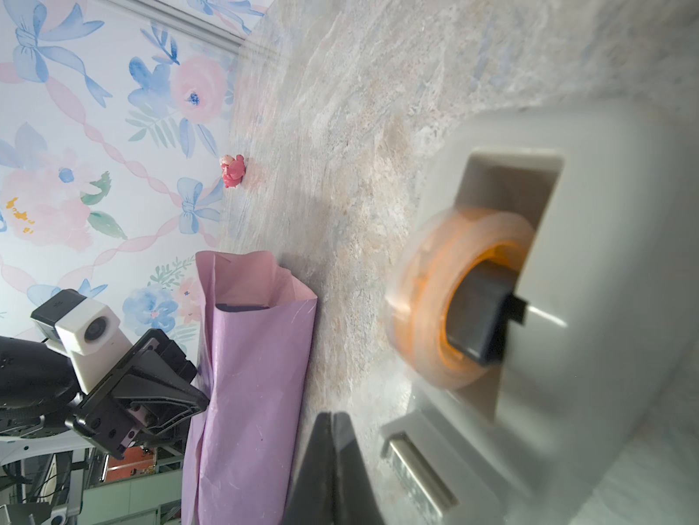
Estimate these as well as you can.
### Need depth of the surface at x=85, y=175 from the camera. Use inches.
Roughly 25.3 inches

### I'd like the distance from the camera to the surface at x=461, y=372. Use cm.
Roughly 8.1 centimetres

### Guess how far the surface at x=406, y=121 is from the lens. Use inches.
Roughly 6.9 inches

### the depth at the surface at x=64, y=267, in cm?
Roughly 66.9 centimetres

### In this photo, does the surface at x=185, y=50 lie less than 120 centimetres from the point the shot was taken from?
Yes

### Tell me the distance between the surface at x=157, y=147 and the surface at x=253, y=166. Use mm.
Roughly 406 millimetres

